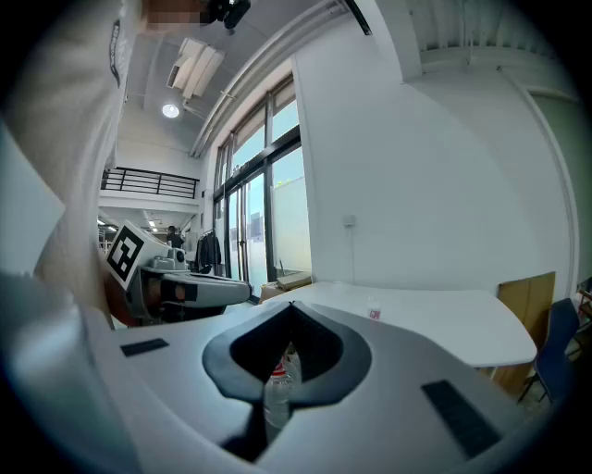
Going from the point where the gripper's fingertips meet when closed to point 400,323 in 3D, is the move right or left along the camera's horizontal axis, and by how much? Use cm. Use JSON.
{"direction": "right", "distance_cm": 40.4}

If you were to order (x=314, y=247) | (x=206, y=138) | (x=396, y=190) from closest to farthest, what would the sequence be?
1. (x=396, y=190)
2. (x=314, y=247)
3. (x=206, y=138)

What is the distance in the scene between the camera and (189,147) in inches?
152.47

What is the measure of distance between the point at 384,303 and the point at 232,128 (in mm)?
4937

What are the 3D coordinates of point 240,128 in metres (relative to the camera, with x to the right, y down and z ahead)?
(-1.543, -3.023, 3.199)

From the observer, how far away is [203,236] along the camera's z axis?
10.378ft

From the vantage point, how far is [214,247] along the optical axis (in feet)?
10.286

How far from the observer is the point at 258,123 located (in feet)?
8.617

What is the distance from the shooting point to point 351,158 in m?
0.992

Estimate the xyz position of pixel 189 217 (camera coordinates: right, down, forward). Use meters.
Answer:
(-4.036, -0.715, 4.510)

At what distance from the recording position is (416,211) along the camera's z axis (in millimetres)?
718

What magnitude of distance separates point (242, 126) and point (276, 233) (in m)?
3.375

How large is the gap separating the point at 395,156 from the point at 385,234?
1.820 ft

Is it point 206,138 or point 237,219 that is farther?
point 206,138

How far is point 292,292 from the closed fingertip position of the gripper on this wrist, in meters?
0.895

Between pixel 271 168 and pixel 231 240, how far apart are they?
6.100 ft

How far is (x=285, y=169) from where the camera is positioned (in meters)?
1.998

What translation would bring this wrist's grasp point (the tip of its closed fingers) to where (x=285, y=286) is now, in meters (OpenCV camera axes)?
(-0.076, 0.339, 0.938)

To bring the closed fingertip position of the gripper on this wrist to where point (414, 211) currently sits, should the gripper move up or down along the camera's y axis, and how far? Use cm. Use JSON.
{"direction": "up", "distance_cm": 20.9}

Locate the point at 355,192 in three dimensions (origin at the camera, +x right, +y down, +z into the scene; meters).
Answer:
(0.454, -0.334, 0.990)

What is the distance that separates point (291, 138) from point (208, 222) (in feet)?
11.450

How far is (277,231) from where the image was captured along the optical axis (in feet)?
6.829

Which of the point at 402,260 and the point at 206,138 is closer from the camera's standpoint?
the point at 402,260

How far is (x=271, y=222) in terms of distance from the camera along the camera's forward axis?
212.9 centimetres

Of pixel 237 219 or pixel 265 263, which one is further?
pixel 237 219

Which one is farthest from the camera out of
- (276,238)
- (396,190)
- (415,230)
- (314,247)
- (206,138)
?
(206,138)

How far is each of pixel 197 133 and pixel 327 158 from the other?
546.2 centimetres
